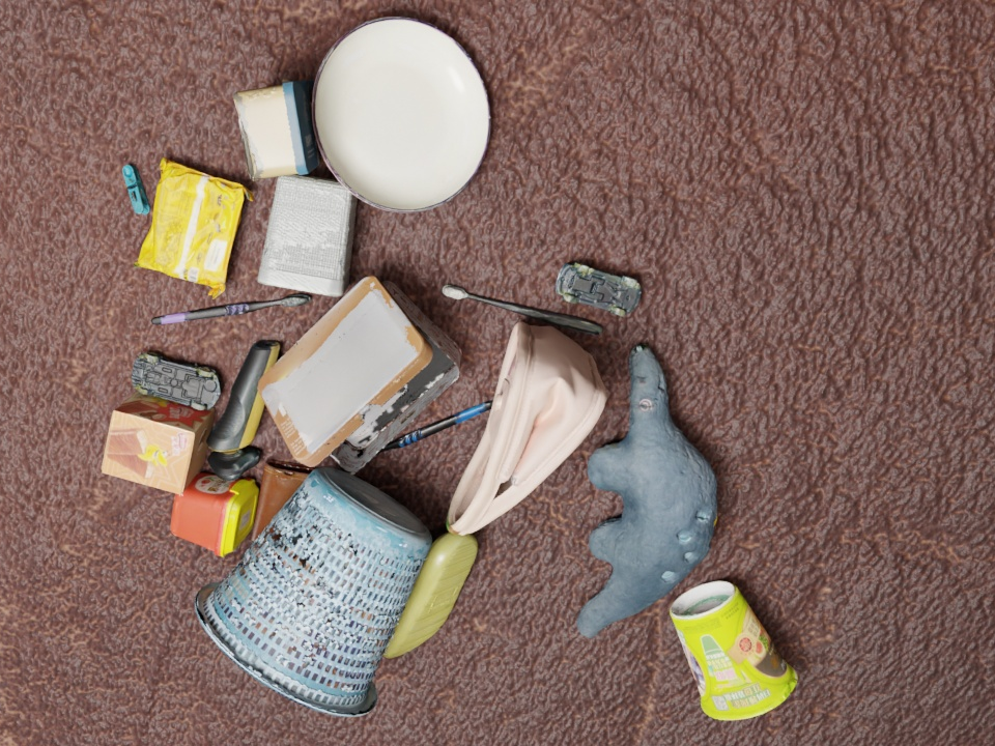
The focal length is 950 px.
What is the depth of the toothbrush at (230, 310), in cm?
107.0
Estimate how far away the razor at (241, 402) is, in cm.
108.5
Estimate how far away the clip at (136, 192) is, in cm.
104.2
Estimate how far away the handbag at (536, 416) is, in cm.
99.3
